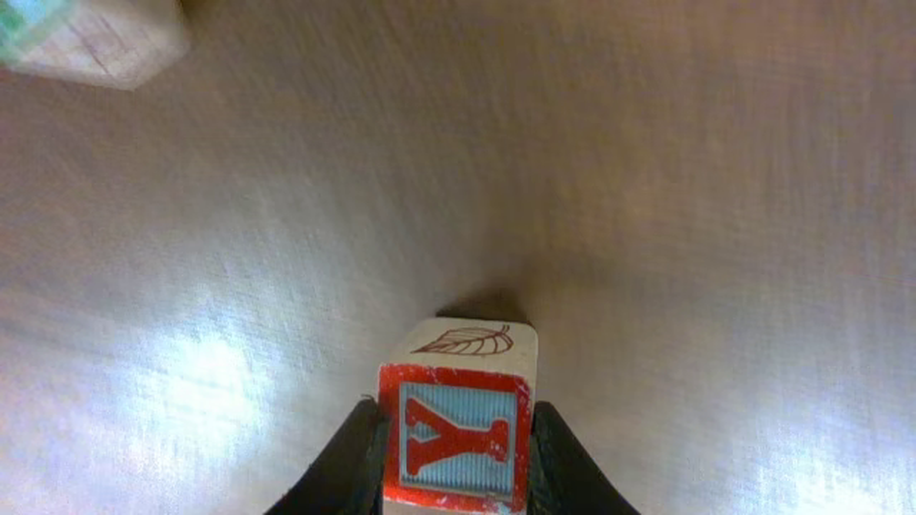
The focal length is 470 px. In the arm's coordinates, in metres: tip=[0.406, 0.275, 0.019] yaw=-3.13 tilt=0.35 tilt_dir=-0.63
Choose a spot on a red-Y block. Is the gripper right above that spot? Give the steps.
Red-Y block: at (460, 408)
Going straight down, the gripper lands at: (452, 426)
Offset right in the picture ≈ 0.005 m
Offset up in the picture ≈ 0.011 m
Picture right, in the arm's axes = (cos(yaw), sin(yaw)) = (cos(-3.13), sin(-3.13)) = (-1.000, -0.012)
Picture up, in the arm's axes = (-sin(yaw), cos(yaw)) = (0.012, -1.000)
Move = offset right × picture right + offset up × picture up = 0.005 × (-1.000, -0.012) + 0.011 × (0.012, -1.000) = (-0.005, -0.011) m
Target = tip + move = (0.406, 0.275) + (-0.005, -0.011) = (0.401, 0.264) m
Distance to move = √((-0.005)² + (-0.011)²) = 0.012 m
Lined up (within 0.02 m)? 0.012 < 0.02, so yes
